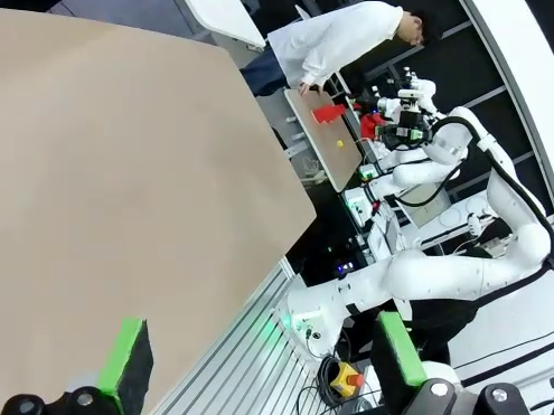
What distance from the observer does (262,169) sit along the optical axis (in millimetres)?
1021

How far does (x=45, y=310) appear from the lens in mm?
364

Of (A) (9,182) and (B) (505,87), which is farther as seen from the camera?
(B) (505,87)

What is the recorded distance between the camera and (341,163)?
2.341 meters

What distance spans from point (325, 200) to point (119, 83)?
1735mm

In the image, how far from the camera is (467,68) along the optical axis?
2.948 meters

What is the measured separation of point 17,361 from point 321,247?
2.075 metres

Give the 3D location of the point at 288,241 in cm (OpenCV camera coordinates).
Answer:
(2.7, 8.0, 97.0)

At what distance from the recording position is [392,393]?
0.113m

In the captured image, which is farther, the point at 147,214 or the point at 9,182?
the point at 147,214

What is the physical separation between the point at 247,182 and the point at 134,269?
44.2cm

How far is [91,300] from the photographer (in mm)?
423

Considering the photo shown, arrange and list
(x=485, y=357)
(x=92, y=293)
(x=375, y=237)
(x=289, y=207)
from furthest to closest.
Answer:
(x=485, y=357) > (x=375, y=237) > (x=289, y=207) > (x=92, y=293)

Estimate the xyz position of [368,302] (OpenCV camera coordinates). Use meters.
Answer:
(0.241, 0.247, 1.026)

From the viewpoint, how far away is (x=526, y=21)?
2579 millimetres

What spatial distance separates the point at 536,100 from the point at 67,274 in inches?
134.52

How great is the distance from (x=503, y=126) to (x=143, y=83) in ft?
10.398

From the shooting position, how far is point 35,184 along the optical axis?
0.418 meters

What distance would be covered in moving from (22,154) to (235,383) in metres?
0.605

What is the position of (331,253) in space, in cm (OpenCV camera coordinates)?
(31.6, 26.3, 231.8)

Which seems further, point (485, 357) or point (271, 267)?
point (485, 357)

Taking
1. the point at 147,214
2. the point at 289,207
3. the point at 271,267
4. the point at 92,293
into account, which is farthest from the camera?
the point at 289,207

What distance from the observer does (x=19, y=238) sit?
1.218 feet
